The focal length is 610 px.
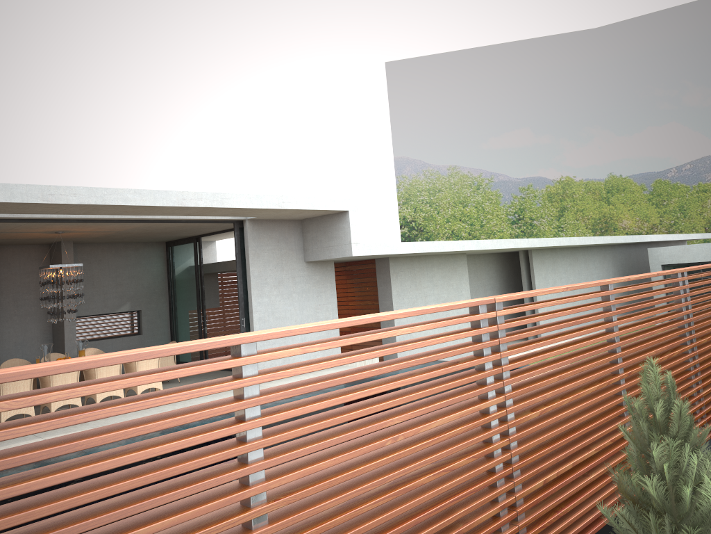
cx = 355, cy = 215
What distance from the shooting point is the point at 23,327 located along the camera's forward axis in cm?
1363

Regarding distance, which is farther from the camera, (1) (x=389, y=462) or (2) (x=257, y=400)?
(1) (x=389, y=462)

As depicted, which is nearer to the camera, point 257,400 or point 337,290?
point 257,400

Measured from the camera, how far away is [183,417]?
2286 mm

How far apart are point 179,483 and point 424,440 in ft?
4.60

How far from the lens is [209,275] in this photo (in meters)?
17.1

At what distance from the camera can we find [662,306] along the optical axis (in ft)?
19.9

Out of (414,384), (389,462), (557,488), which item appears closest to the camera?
(389,462)

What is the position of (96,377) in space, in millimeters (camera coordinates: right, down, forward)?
(-4508, 2828, 10694)

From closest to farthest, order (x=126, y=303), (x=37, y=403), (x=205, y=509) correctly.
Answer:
(x=37, y=403) < (x=205, y=509) < (x=126, y=303)

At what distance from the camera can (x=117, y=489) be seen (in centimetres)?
209

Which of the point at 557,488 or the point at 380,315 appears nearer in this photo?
the point at 380,315

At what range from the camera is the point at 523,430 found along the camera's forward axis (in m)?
3.91

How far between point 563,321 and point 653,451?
1303mm

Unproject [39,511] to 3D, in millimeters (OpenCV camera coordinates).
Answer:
(-983, 921, 1911)

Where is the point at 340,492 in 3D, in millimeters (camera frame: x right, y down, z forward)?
(-68, 1270, 2814)

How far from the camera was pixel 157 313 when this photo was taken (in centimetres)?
1588

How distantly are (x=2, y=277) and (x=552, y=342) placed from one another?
13.0m

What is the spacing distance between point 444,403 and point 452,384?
0.13 meters

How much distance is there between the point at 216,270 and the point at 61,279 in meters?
3.63

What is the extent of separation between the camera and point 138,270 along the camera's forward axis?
1566cm

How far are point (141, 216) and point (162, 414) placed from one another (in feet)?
29.6

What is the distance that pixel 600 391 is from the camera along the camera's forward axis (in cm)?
485
